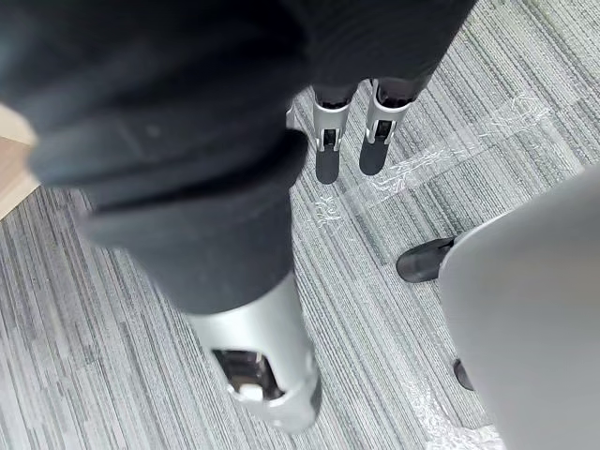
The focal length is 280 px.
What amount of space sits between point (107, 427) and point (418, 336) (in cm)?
89.7

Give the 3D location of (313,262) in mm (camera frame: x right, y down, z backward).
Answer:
(50, 60, -639)

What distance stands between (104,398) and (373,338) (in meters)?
0.796

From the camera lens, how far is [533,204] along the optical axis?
0.134 m

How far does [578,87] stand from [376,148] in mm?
590

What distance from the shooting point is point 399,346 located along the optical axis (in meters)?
0.571

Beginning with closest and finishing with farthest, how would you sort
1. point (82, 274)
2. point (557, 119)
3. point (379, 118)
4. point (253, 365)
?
point (253, 365) < point (379, 118) < point (557, 119) < point (82, 274)

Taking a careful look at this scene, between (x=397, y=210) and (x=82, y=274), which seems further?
(x=82, y=274)

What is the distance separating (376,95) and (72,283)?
3.529 feet

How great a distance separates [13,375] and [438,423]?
1.343m

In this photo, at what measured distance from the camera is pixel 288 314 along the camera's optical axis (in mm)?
66

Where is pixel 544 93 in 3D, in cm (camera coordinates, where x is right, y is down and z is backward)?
(45.3, -25.6, -50.2)

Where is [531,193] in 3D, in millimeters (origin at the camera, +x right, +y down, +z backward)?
(427, -76, -505)

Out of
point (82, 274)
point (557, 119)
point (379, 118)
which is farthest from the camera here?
point (82, 274)

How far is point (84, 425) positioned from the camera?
0.853 m

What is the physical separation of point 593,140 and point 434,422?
57.6 cm

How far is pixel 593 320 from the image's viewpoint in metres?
0.102

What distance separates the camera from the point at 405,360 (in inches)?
22.23

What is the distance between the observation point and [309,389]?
0.329 feet

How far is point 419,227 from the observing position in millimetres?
563

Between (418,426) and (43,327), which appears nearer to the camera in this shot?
(418,426)

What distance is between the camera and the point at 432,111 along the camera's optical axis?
56.5 cm

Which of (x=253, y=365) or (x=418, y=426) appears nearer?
(x=253, y=365)
